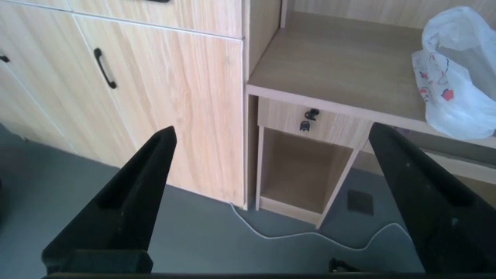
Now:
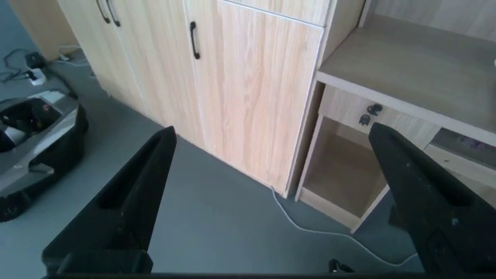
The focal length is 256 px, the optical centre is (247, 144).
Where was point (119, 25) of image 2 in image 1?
[8, 61]
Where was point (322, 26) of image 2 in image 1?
[241, 38]
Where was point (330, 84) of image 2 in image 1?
[263, 95]
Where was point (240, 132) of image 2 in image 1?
[183, 156]
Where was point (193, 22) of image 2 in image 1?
[97, 49]
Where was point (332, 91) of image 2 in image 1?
[267, 102]
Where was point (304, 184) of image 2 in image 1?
[262, 194]
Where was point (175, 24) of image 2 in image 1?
[77, 53]
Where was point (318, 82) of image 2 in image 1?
[250, 95]
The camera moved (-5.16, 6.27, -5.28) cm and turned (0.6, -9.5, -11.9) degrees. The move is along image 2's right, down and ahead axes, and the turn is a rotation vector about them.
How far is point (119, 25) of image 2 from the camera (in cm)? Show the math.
In image 1: (8, 61)
Lens distortion: small
Corrected for the turn = (8, 61) rotated by (-0.6, 9.5, 11.9) degrees = (96, 36)
Disparity in x = 96 - 119 = -23 px
Pixels from centre = 96 - 247 = -151 px
Depth = (focal length * move right - pixels from centre * move ahead) / disparity = (256 * (-5.16) - (-151) * (-5.28)) / (-23) = (-1320.96 - 797.28) / (-23) = -2118.24 / (-23) = 92.1 cm
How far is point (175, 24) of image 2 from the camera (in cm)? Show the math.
In image 1: (77, 53)
Lens distortion: small
Corrected for the turn = (77, 53) rotated by (-0.6, 9.5, 11.9) degrees = (152, 37)
Disparity in x = 152 - 175 = -23 px
Pixels from centre = 152 - 247 = -95 px
Depth = (focal length * move right - pixels from centre * move ahead) / disparity = (256 * (-5.16) - (-95) * (-5.28)) / (-23) = (-1320.96 - 501.6) / (-23) = -1822.56 / (-23) = 79.2 cm
